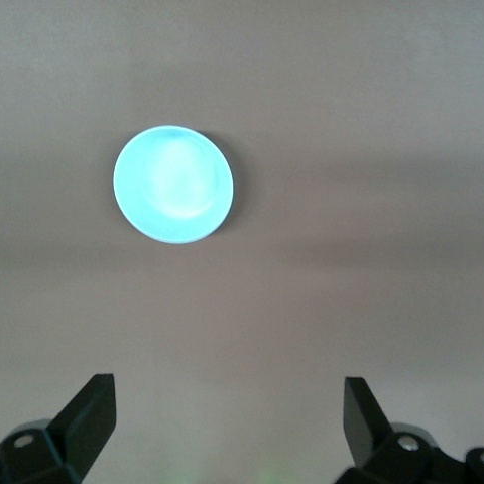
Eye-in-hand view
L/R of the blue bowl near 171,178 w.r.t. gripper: left
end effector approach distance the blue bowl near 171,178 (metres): 0.28
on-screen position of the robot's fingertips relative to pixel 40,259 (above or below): below
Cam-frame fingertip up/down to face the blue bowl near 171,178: up
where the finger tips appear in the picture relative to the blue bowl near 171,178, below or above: below
